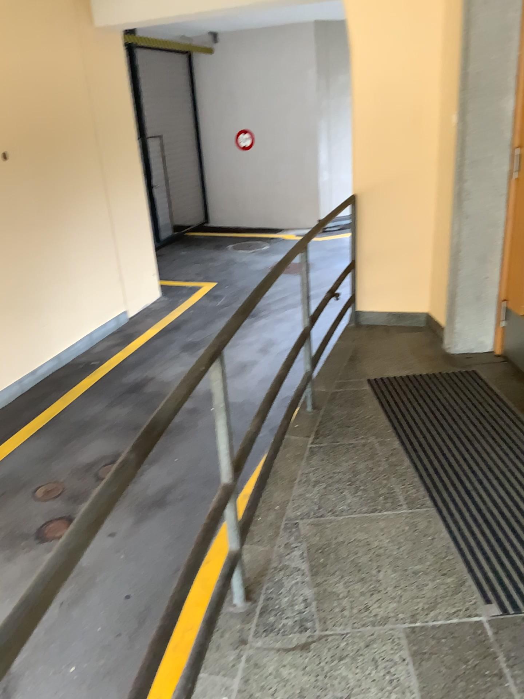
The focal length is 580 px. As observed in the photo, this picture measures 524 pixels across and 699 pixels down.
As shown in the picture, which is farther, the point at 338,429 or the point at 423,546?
the point at 338,429

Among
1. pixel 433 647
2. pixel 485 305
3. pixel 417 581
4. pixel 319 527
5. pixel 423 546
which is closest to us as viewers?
pixel 433 647

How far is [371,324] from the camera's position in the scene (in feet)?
13.9

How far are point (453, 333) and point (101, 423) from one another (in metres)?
2.93

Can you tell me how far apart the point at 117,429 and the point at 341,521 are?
115 inches

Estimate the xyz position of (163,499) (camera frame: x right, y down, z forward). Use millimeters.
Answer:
(-655, 1065, 3922)

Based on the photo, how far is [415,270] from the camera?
4.09m

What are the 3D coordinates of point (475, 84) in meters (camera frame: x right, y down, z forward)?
(1.16, -1.40, 3.16)

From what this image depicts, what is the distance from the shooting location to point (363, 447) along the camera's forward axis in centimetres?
275

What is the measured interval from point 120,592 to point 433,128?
334cm

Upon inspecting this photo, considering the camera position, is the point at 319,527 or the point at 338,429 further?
the point at 338,429

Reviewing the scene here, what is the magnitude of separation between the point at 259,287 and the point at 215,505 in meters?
0.76

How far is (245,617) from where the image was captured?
1867 millimetres

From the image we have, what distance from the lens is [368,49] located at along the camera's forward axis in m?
3.64

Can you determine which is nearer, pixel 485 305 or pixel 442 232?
pixel 485 305

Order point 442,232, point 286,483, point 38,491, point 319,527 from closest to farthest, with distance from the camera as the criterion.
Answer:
point 319,527
point 286,483
point 442,232
point 38,491

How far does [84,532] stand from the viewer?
0.86m

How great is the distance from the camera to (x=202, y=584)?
1660 millimetres

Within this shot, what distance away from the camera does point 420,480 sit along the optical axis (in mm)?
2486

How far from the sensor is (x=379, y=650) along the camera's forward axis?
173cm

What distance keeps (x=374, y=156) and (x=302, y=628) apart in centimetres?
303

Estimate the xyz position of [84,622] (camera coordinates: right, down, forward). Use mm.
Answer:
(-920, 1465, 3033)

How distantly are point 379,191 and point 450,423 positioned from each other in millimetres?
1773
